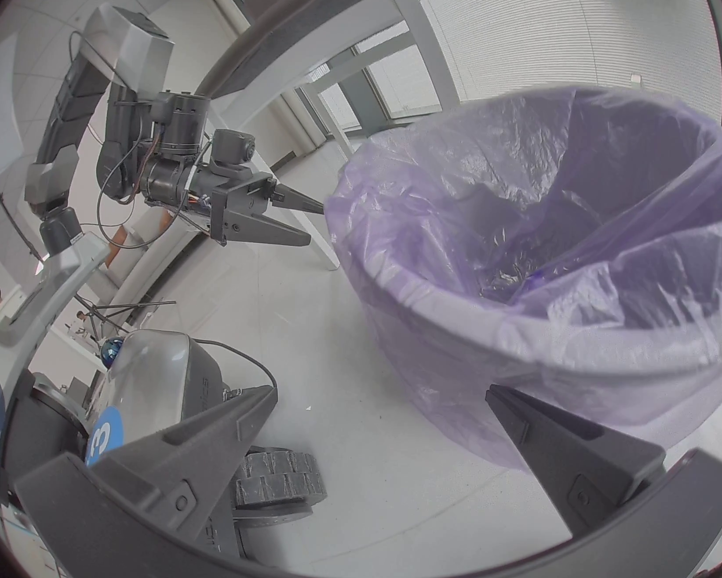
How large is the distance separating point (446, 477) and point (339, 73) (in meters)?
0.799

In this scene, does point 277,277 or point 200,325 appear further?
point 200,325

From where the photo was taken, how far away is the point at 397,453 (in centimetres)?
23.1

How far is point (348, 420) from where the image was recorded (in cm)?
29.0

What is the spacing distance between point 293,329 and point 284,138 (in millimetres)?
2547

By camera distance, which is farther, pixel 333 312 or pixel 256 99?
pixel 333 312

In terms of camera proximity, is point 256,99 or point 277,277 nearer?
point 256,99

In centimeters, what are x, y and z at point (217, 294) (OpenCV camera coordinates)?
(-63.1, 2.7, 92.2)

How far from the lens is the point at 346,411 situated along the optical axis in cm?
30.2

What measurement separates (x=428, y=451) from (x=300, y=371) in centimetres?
25.9

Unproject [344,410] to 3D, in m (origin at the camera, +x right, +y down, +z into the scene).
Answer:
(-0.025, 0.172, 0.304)

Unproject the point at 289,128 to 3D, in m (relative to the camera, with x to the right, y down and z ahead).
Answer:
(-0.768, -1.656, 2.017)

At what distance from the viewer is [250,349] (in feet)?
1.727

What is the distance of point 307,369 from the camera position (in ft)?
1.282

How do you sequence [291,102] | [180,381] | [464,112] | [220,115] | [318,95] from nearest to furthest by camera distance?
[464,112]
[180,381]
[220,115]
[318,95]
[291,102]

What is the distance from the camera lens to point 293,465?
0.684 ft

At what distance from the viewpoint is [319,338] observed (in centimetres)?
41.9

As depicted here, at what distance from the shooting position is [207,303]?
3.049 feet

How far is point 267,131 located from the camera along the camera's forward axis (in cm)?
207.9

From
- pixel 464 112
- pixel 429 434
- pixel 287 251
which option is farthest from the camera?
pixel 287 251

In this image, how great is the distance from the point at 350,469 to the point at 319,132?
2.601m

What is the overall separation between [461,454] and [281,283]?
57.5cm

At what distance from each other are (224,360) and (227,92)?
0.606 metres
